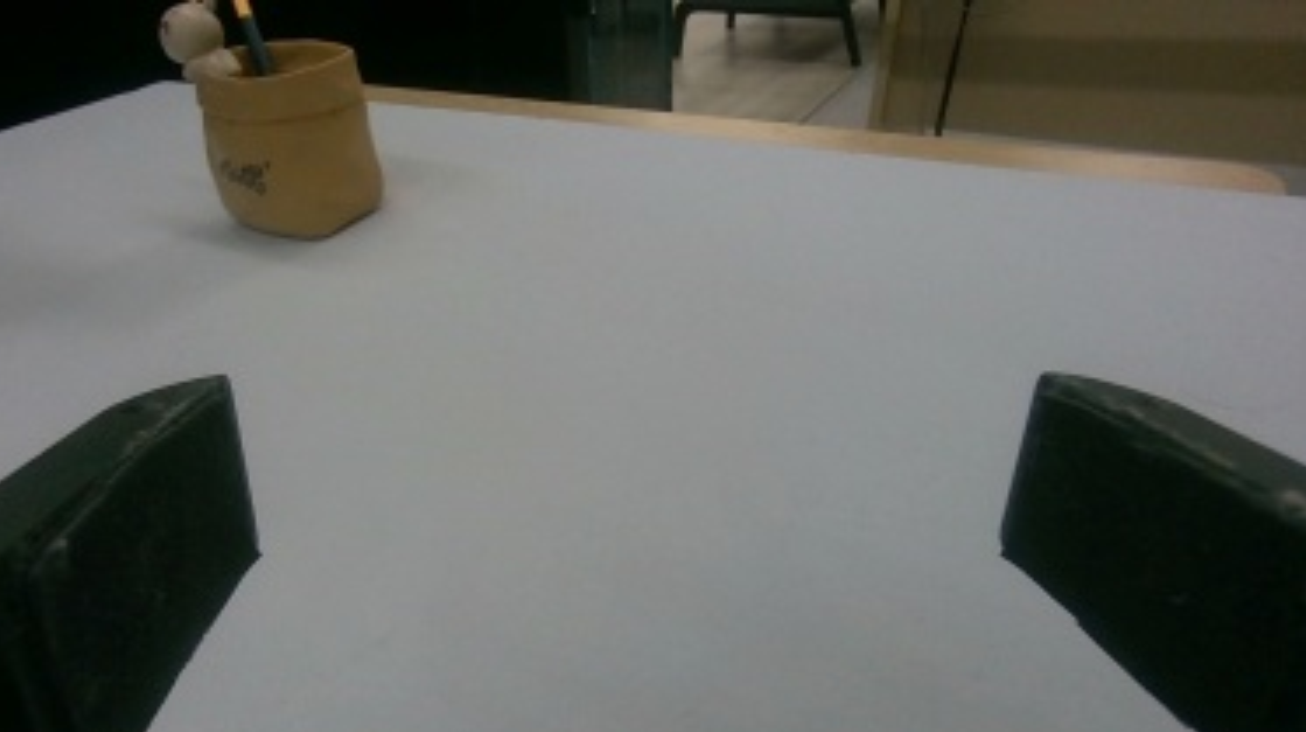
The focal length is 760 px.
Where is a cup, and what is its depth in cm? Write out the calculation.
Position in the image: (288, 145)
Opposite edges: (206, 157), (371, 122)
Span in pixels = √((371 − 206)² + (157 − 122)²) = 169 px
Real span ≈ 8.1 cm
Depth = focal length × real span ÷ span in pixels = 760 × 8.1 ÷ 169 = 36.4 cm
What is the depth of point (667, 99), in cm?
217.8
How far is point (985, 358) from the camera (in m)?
0.253
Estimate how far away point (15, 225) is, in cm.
42.5
